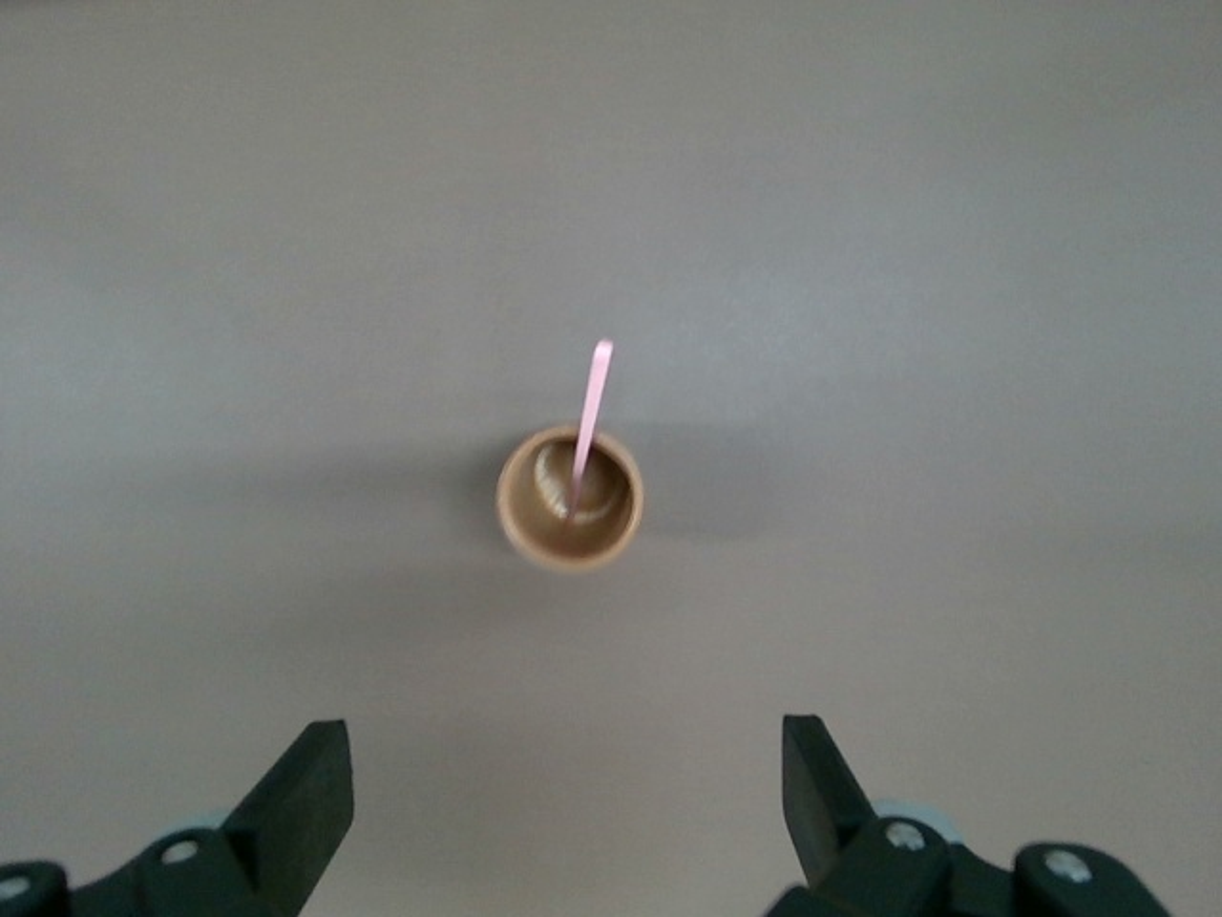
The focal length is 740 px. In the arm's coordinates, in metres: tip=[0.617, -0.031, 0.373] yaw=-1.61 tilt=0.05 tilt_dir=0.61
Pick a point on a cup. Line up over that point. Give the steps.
Cup: at (583, 539)
Going straight down, the gripper lands at: (610, 520)
Gap right in the picture ~ -0.018 m
Gap up in the picture ~ -0.013 m
Picture right, in the arm's axes = (cos(yaw), sin(yaw)) = (cos(-1.61), sin(-1.61)) = (-0.039, -0.999)
Picture up, in the arm's axes = (-sin(yaw), cos(yaw)) = (0.999, -0.039)
Move = gap right * picture right + gap up * picture up = -0.018 * (-0.039, -0.999) + (-0.013) * (0.999, -0.039) = (-0.012, 0.018) m
Target = tip + move = (0.617, -0.031) + (-0.012, 0.018) = (0.605, -0.013) m
Length of the move = sqrt((-0.012)**2 + 0.018**2) = 0.022 m
Already lined up (within 0.02 m)? 0.022 >= 0.02, so no
